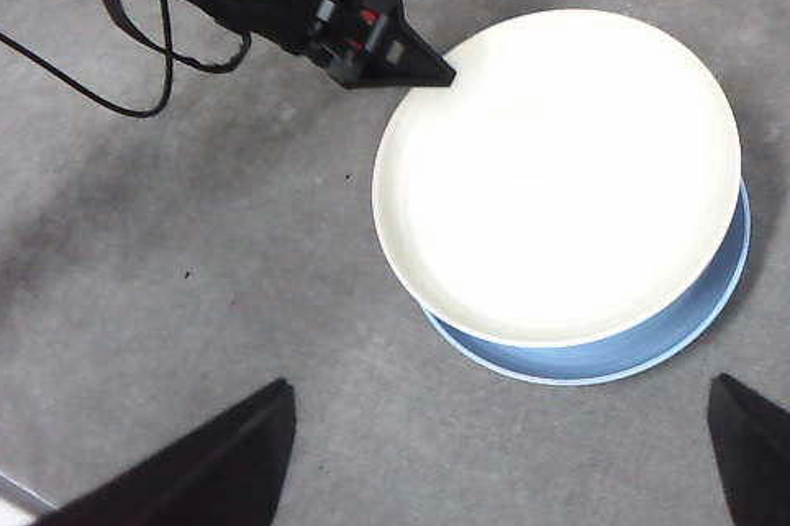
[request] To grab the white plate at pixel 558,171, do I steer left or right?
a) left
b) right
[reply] b)
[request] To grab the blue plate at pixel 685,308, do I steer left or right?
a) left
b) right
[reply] b)
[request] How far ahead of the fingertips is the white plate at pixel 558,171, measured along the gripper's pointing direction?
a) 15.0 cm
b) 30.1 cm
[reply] b)
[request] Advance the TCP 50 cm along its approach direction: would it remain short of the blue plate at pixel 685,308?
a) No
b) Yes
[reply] a)
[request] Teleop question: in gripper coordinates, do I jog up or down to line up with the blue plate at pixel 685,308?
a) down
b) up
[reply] a)
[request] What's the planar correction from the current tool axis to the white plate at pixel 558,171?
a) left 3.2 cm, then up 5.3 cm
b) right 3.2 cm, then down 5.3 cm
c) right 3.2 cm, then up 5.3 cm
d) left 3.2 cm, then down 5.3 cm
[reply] b)
